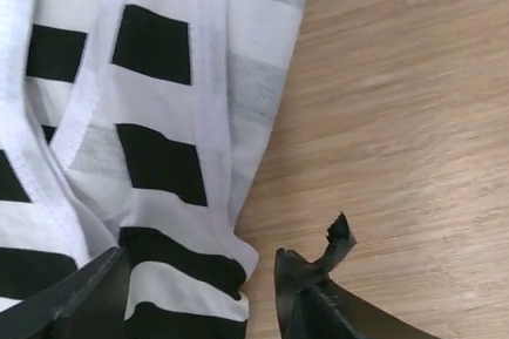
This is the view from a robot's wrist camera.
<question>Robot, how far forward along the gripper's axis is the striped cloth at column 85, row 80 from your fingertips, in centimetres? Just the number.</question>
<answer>5.7</answer>
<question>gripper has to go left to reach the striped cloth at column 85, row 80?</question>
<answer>Yes.</answer>
